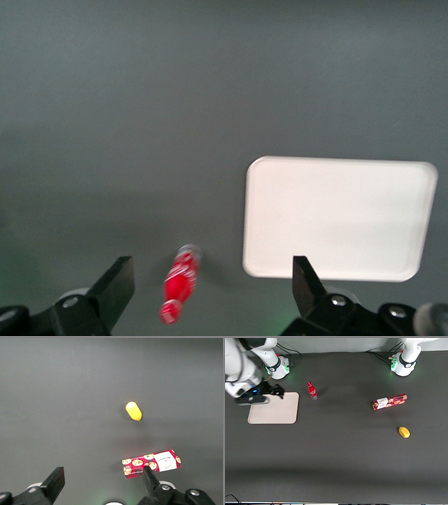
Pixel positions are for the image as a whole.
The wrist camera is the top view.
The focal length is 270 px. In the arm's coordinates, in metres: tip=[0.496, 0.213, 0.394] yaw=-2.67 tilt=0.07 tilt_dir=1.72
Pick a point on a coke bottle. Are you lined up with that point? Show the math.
Coke bottle: pixel (180, 283)
Where the gripper would land: (227, 157)
Gap right in the picture ≈ -0.090 m
Gap up in the picture ≈ -0.220 m
Picture right, in the arm's axes = (cos(yaw), sin(yaw)) = (cos(-2.67), sin(-2.67)) = (-0.891, -0.454)
Picture up, in the arm's axes = (-sin(yaw), cos(yaw)) = (0.454, -0.891)
Move = gap right × picture right + gap up × picture up = -0.090 × (-0.891, -0.454) + (-0.220) × (0.454, -0.891) = (-0.020, 0.237) m
Goal = tip + move = (0.496, 0.213) + (-0.020, 0.237) = (0.476, 0.450) m
Distance to move = √((-0.020)² + 0.237²) = 0.238 m
Lined up (within 0.02 m)? 0.238 ≥ 0.02, so no
